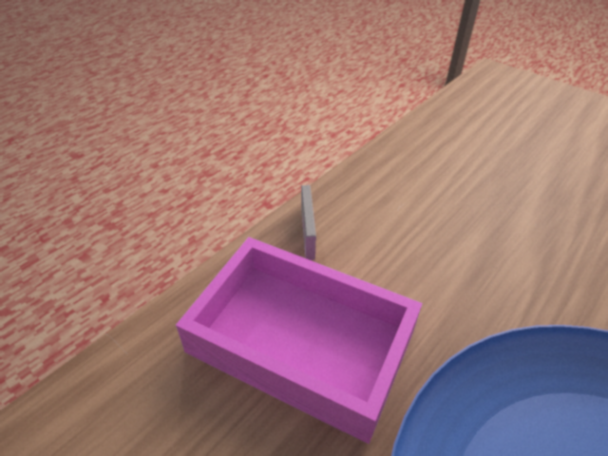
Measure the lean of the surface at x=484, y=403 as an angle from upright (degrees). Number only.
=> 76
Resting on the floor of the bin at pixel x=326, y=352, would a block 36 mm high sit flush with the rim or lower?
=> No.
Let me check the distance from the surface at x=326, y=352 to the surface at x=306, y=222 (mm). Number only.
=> 108
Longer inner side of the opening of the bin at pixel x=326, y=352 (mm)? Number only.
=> 121
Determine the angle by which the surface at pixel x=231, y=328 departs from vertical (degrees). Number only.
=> 90
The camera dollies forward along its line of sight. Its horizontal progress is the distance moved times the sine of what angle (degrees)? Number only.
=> 45
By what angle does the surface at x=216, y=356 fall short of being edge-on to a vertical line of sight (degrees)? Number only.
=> 0
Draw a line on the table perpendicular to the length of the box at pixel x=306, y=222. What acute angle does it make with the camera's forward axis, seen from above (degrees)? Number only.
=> 86
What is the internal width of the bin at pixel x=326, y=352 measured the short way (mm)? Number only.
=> 73
